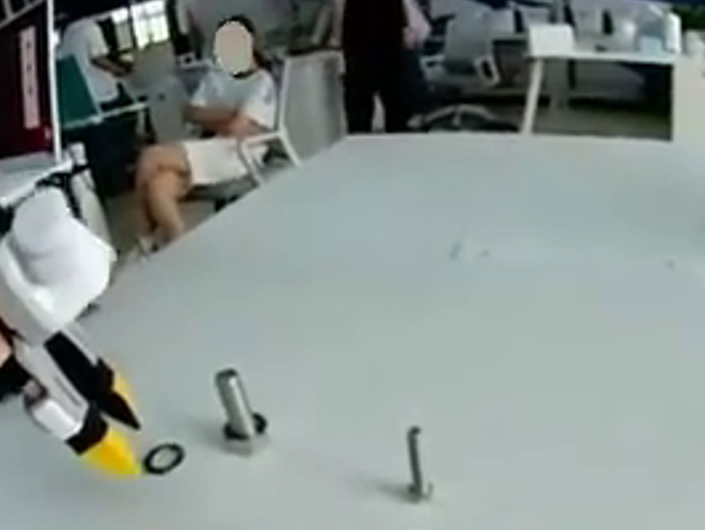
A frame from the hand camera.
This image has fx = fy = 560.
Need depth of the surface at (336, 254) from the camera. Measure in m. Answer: 0.70
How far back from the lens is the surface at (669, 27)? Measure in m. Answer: 2.58
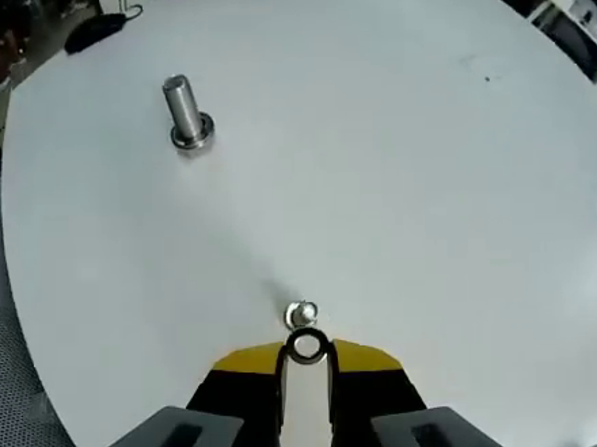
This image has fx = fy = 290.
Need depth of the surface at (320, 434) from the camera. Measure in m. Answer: 0.14
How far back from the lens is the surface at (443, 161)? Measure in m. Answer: 0.22
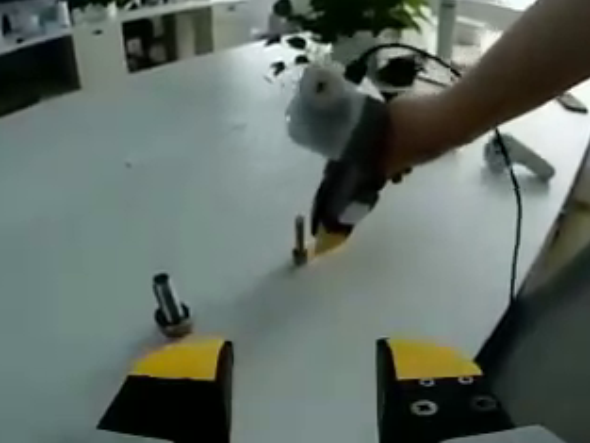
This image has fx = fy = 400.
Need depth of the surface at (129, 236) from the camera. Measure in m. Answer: 0.48
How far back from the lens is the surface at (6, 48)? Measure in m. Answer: 2.06
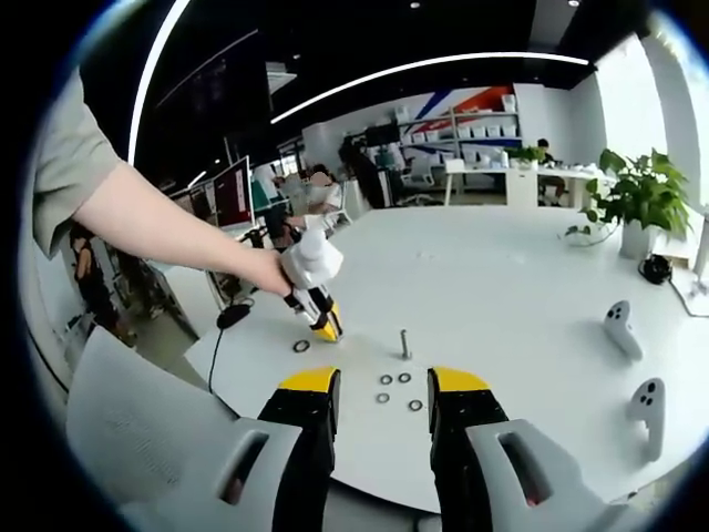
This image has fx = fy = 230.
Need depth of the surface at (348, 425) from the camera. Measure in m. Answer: 0.25
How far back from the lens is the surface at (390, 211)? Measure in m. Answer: 1.22
